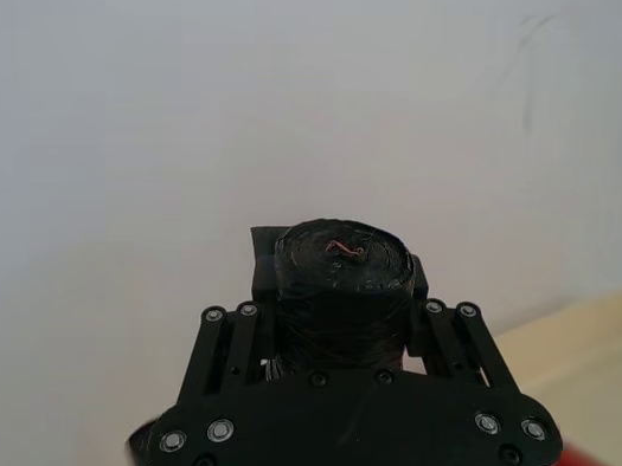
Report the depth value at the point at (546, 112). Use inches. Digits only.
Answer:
22.8
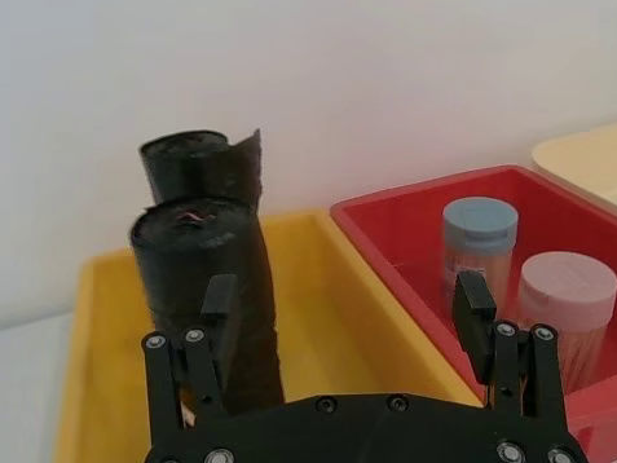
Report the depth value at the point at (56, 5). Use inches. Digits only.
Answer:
14.0
